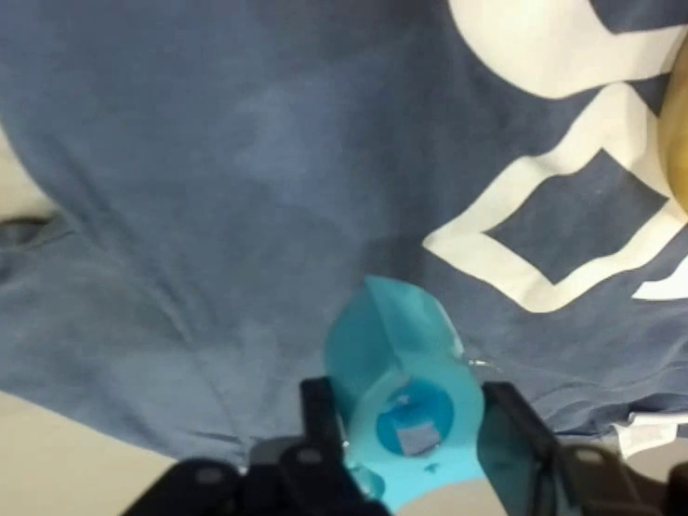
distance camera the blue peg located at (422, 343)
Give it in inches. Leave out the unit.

5.8

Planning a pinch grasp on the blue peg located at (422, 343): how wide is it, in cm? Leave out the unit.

3.0

